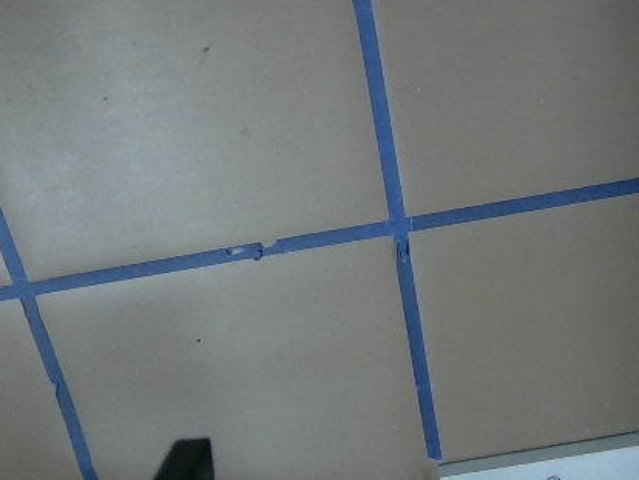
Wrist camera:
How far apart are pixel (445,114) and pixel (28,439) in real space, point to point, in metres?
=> That's roughly 0.367 metres.
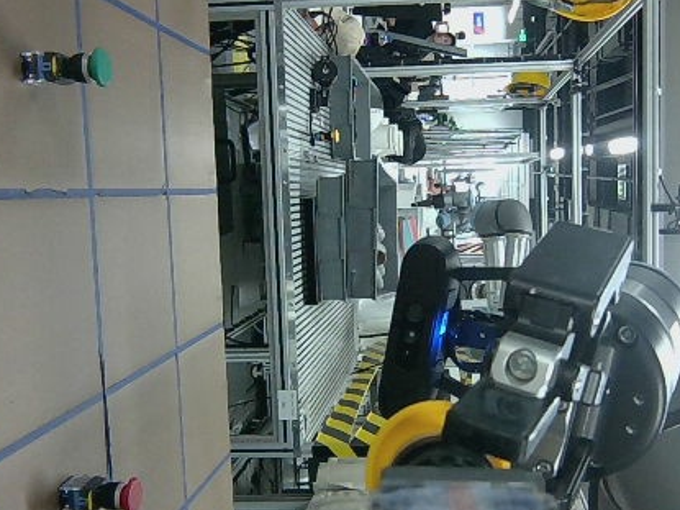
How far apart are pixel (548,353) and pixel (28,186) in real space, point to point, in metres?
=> That's roughly 0.646 metres.
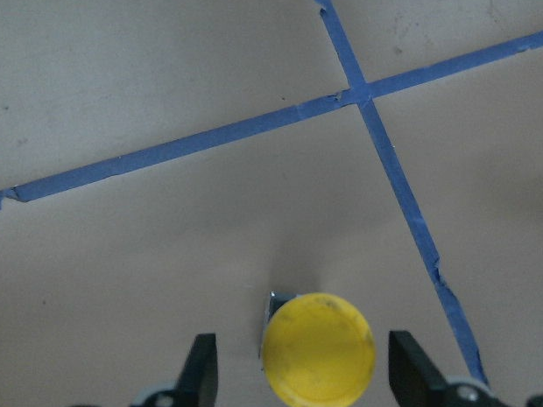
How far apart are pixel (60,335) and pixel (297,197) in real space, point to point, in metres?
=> That's roughly 0.137 metres.
